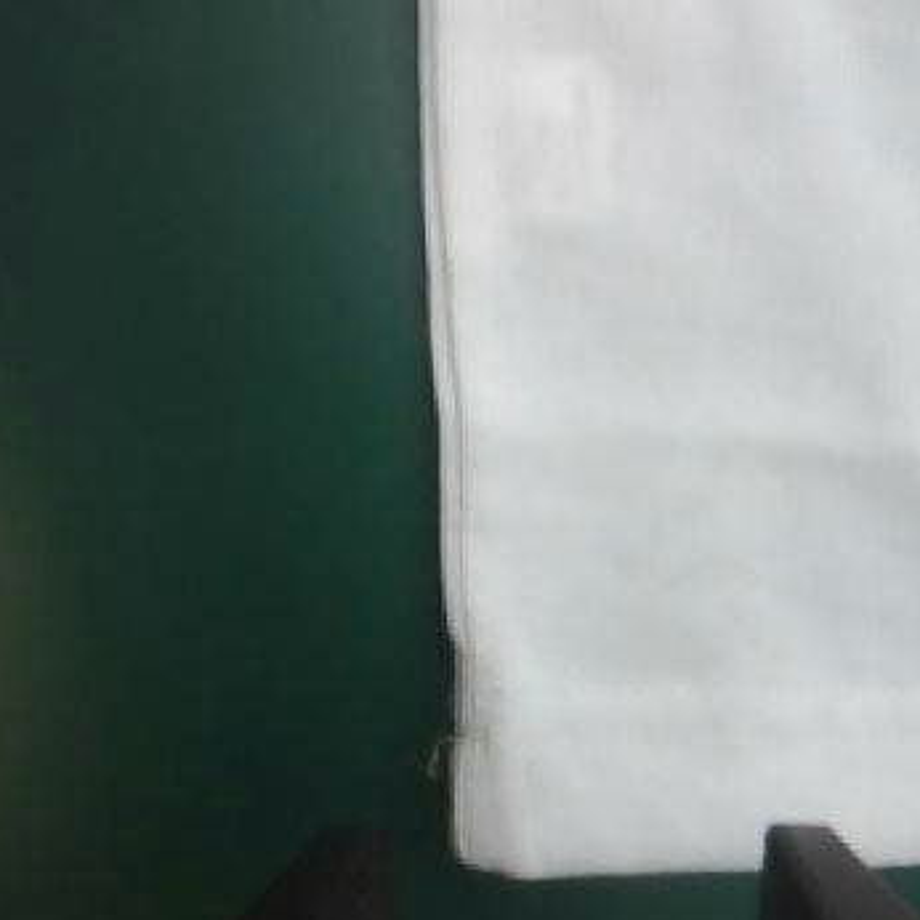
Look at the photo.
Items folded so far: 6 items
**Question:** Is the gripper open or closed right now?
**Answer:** The gripper is open, with its two dark fingers spread apart.

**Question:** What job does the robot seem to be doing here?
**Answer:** Probably folding or handling cloth

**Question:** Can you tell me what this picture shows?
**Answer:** A piece of white fabric with a hemmed edge lies on a dark green surface, with two dark gripper fingers at the bottom of the view.

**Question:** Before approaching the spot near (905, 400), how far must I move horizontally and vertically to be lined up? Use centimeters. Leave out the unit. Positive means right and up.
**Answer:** (+4.4, +3.0)

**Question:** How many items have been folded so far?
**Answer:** 6 items

